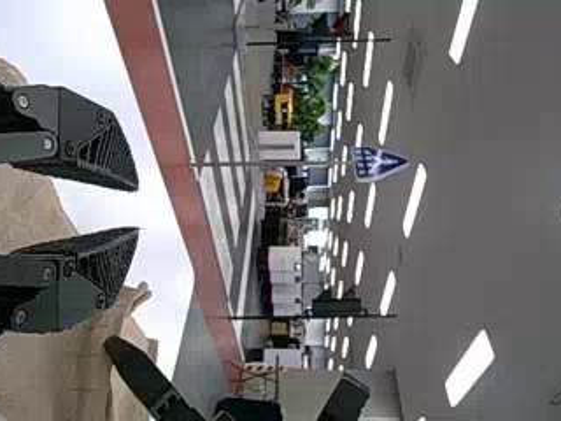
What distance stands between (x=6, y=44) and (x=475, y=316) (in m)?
4.032

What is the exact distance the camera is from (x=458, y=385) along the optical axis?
3917mm

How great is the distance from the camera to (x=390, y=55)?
23.003 ft

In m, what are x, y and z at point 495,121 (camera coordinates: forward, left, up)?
(3.256, -1.814, 0.750)

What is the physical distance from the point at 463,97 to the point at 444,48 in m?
0.909

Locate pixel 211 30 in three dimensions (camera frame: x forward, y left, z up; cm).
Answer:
(461.7, 85.6, 221.3)

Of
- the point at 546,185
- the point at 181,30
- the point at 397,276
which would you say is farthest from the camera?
the point at 397,276

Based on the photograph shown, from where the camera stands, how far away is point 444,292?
171.55 inches

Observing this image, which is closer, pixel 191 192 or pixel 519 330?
pixel 519 330

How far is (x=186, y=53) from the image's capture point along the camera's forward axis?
140.10 inches

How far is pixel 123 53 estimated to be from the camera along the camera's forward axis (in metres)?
2.251

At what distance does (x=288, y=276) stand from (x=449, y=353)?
501.2 cm

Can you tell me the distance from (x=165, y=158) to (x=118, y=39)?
1002 millimetres

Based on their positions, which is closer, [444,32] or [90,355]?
[90,355]

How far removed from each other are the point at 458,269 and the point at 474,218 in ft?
2.080

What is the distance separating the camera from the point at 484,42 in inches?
135.42

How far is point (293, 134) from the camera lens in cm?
795.8

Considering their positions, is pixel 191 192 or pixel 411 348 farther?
pixel 411 348

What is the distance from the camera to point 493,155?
3.300 meters

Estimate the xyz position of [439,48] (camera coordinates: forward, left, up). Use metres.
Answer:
(4.591, -1.900, 1.948)

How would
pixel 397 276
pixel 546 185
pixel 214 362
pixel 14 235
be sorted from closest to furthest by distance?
pixel 14 235, pixel 546 185, pixel 214 362, pixel 397 276

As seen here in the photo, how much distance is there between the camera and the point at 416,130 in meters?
5.435

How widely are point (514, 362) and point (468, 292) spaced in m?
0.885
